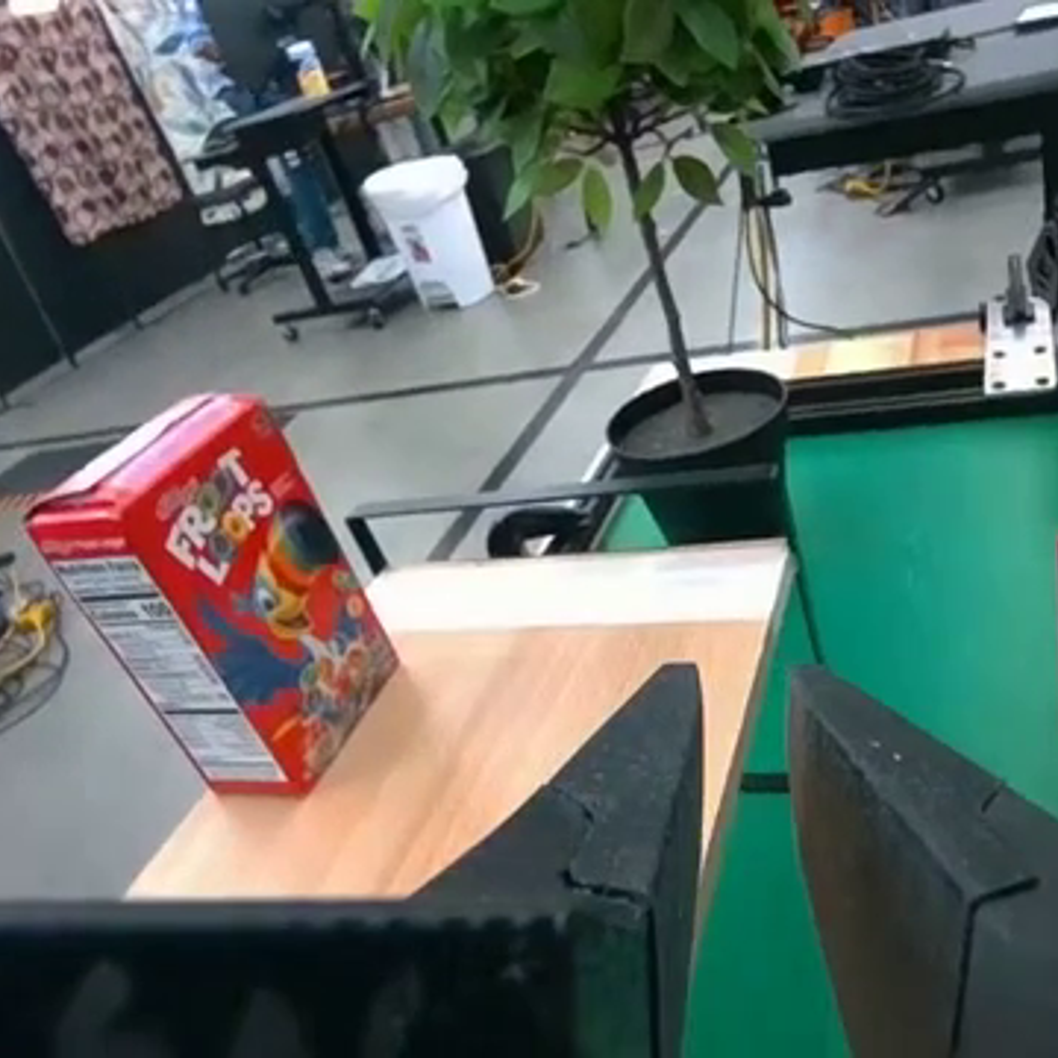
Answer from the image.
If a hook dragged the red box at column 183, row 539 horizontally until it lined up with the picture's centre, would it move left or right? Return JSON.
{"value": "right"}
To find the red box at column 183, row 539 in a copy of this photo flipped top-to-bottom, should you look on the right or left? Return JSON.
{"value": "left"}
